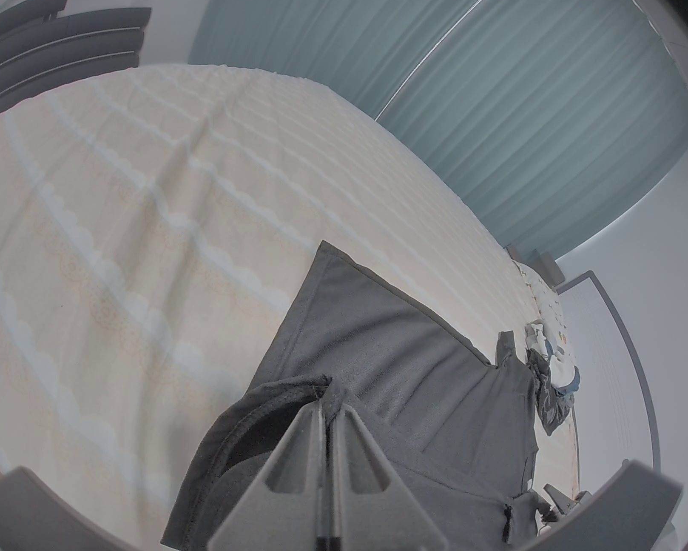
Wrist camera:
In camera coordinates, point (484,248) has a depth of 78.9 cm.
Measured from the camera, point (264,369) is 13.6 cm away.
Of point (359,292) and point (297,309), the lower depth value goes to point (297,309).
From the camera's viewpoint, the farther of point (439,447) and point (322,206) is point (322,206).
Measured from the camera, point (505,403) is 31.4 cm away.
